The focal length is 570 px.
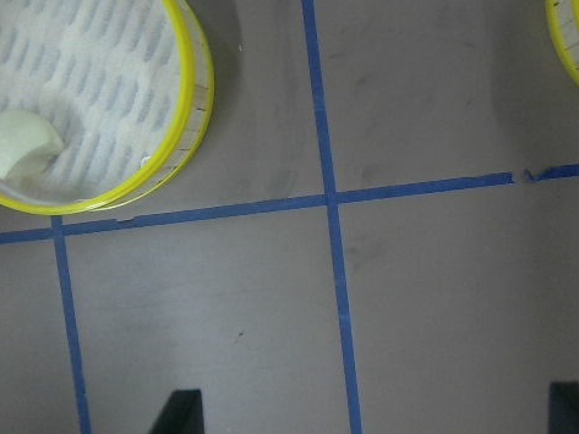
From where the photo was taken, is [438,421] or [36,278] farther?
[36,278]

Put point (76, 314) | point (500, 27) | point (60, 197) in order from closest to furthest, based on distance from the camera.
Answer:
1. point (500, 27)
2. point (60, 197)
3. point (76, 314)

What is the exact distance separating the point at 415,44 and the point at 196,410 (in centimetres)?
38.8

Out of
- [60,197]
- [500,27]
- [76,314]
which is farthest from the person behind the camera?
[76,314]

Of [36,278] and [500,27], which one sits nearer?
[500,27]

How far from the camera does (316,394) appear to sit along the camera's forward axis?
506 millimetres

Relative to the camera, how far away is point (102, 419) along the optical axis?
0.54 m

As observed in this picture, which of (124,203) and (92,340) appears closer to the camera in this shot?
(124,203)

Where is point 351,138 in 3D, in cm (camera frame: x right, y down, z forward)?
(5.3, -6.6, 47.3)

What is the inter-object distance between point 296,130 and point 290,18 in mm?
93

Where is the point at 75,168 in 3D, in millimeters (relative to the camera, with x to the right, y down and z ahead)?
(-176, -41, 481)

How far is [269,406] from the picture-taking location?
0.51 metres

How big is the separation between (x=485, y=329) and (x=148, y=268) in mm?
297

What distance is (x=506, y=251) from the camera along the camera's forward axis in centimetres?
46.7

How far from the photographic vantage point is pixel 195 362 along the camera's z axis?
1.699 ft

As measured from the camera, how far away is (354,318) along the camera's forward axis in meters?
0.49

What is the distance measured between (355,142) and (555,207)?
175mm

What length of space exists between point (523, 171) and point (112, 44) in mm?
353

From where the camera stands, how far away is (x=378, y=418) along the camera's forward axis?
1.644ft

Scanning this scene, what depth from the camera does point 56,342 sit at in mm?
533

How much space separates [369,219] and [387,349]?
11.4cm

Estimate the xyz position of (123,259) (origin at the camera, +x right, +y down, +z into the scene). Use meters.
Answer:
(-0.146, 0.037, 0.515)

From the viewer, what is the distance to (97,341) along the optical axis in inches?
20.78
